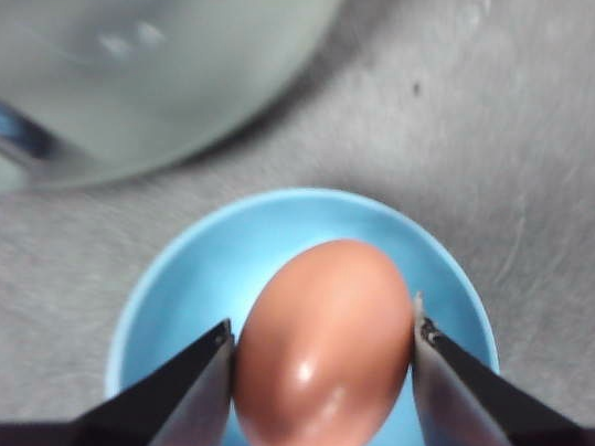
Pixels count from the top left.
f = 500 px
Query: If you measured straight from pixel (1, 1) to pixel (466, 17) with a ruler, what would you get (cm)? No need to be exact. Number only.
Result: 20
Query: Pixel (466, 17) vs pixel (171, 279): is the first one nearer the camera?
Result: no
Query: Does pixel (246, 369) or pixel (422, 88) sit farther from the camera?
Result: pixel (422, 88)
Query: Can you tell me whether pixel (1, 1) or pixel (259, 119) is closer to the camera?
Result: pixel (1, 1)
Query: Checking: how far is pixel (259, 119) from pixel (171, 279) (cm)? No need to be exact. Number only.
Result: 9
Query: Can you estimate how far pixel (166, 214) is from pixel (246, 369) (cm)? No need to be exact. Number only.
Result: 12
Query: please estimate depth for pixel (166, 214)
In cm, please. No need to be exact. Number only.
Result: 22
